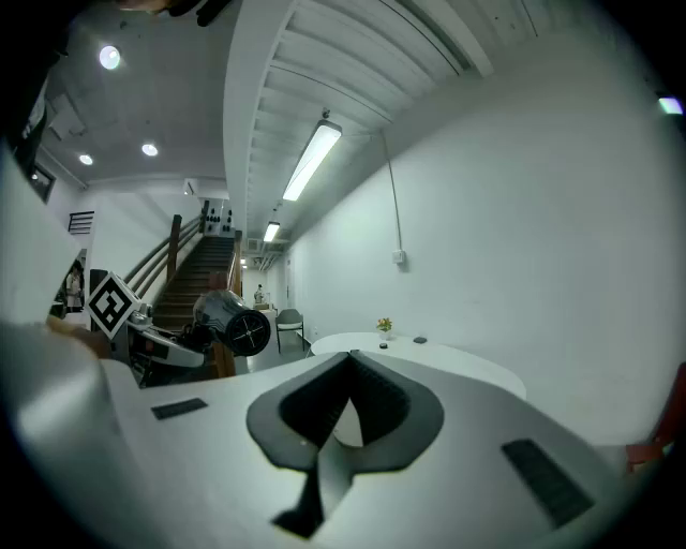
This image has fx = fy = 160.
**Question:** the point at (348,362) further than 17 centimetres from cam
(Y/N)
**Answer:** N.

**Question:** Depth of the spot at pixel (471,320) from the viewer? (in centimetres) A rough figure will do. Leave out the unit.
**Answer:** 72

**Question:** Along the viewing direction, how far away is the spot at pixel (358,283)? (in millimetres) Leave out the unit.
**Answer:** 1580

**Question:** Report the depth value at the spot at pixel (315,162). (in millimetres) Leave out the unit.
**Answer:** 1254

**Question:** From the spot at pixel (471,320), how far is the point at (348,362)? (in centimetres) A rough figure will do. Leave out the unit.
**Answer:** 94

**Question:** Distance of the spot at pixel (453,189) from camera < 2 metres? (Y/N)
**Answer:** Y.

